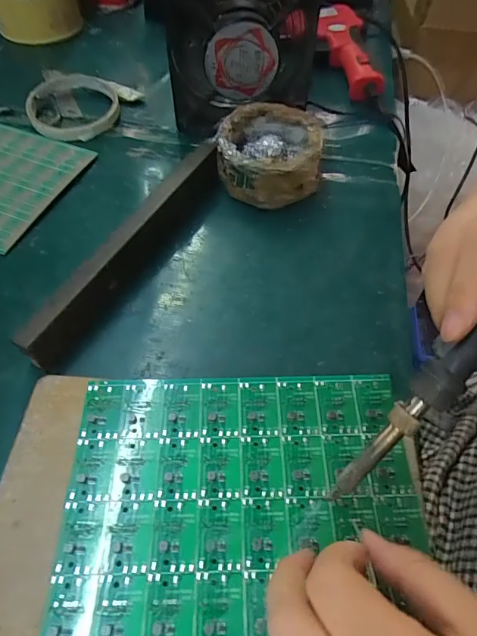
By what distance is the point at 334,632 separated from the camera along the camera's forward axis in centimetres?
12.8

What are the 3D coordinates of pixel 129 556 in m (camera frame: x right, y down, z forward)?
(-0.049, 0.107, 0.190)

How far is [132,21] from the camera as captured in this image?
525 millimetres

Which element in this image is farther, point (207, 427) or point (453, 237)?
point (207, 427)

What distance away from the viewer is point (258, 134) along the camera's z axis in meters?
0.37

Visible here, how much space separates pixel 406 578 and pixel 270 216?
255 millimetres

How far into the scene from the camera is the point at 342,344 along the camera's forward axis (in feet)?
0.91

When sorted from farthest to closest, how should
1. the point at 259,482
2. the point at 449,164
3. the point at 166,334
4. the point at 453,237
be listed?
the point at 449,164 > the point at 166,334 > the point at 259,482 > the point at 453,237

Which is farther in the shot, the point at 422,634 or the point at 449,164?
the point at 449,164

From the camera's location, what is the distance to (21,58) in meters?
0.53

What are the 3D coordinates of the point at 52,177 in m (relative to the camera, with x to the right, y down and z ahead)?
(-0.154, -0.117, 0.351)

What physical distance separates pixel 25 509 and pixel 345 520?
15.7 centimetres

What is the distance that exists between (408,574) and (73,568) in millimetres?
140

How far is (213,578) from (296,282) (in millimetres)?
190

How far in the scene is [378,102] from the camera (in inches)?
15.67

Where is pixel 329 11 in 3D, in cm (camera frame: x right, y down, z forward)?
(10.1, -33.9, 46.7)

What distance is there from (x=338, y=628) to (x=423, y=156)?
0.71 meters

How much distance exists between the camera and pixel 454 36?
2.387 ft

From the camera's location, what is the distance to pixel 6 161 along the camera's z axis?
35.9 centimetres

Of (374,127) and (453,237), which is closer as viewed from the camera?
(453,237)

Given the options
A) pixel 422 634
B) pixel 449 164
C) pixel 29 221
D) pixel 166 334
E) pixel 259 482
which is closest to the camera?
pixel 422 634

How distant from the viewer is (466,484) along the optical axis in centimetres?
29.1

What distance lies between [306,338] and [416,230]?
21.42 inches
